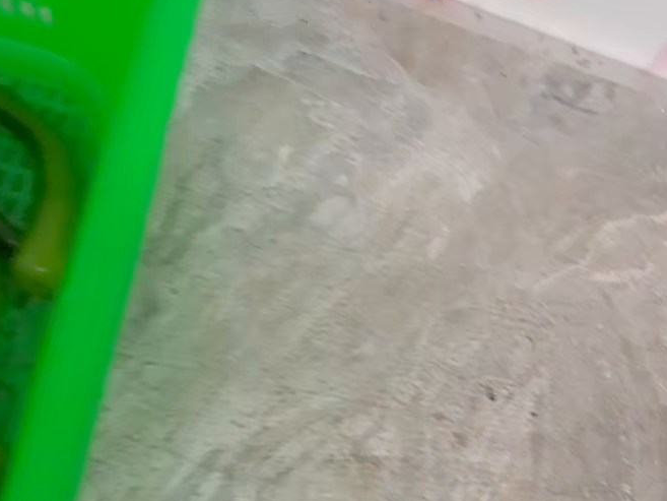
What's the range from the camera to the spot at column 362, row 45? [millimetres]

406 mm

closer to camera: the spot at column 418, row 347 or the spot at column 328, row 78?

the spot at column 418, row 347

Distance from camera: which is greater, the spot at column 162, row 71 or the spot at column 16, row 23?

the spot at column 16, row 23

Check if the spot at column 653, row 180 is closer to camera than the spot at column 394, row 364.

no

